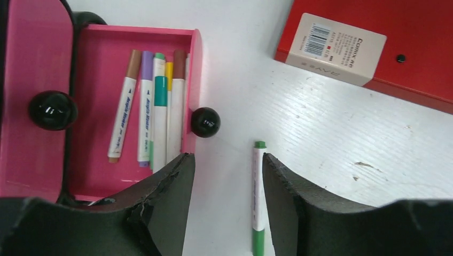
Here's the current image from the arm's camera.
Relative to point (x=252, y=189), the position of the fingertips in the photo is higher.
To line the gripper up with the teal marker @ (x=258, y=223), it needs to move 1.3 inches to the right.
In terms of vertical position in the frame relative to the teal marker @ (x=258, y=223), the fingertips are further up.
